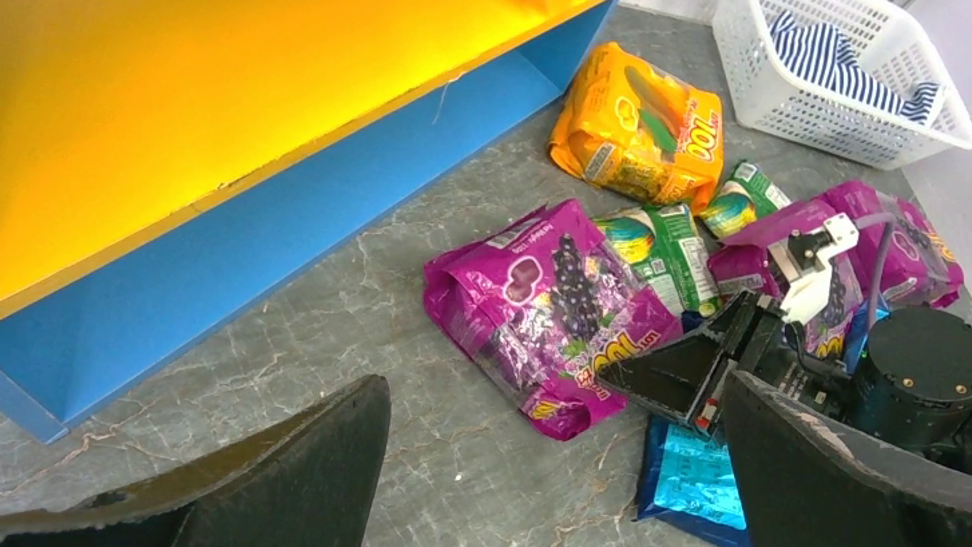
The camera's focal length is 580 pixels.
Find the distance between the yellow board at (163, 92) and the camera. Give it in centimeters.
27.6 centimeters
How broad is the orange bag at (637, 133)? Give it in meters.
0.163 meters
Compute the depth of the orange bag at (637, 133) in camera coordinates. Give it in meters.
0.533 meters
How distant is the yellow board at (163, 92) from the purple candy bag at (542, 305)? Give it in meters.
0.245 meters
